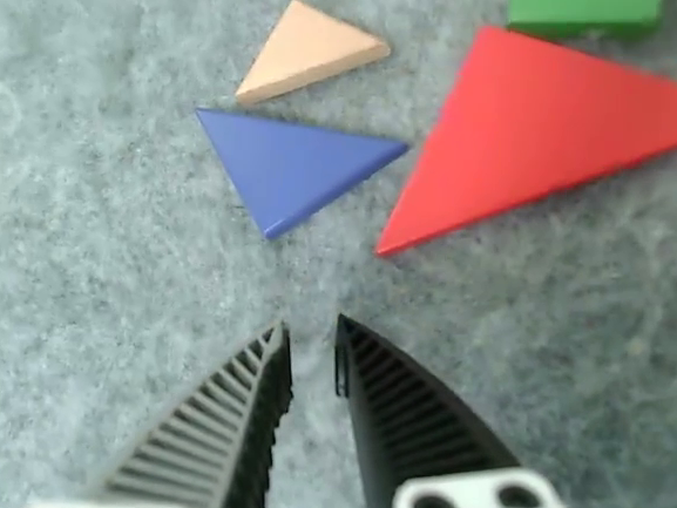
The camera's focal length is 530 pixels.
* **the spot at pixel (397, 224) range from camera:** 0.146 m
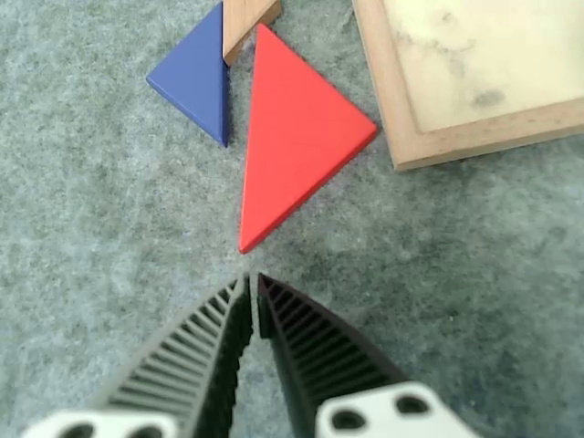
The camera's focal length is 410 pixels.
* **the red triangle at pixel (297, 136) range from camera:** 0.154 m
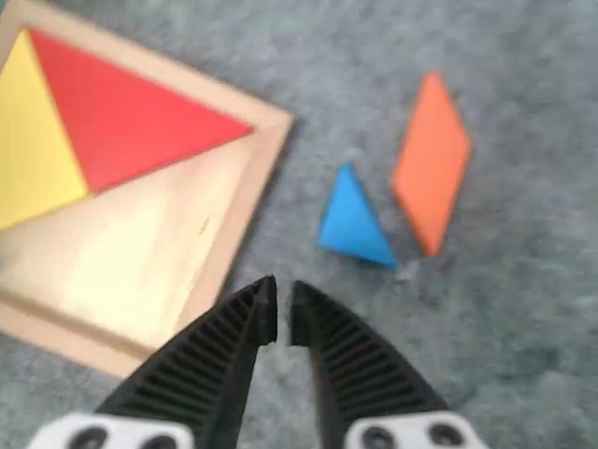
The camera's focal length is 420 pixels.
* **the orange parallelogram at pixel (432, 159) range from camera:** 0.172 m
